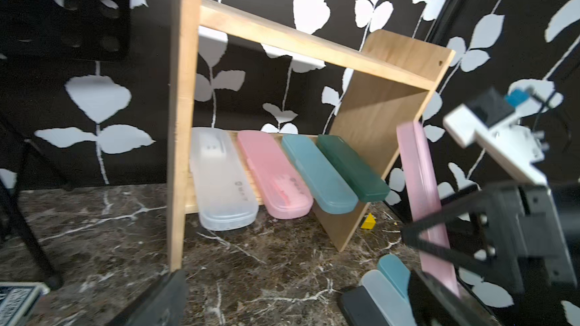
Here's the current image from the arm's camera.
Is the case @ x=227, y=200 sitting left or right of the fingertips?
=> Left
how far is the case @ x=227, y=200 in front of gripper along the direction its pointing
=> About 6.8 in
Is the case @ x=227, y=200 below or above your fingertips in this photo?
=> Above
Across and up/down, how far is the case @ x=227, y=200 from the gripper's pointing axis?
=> 3.7 in left, then 3.6 in down
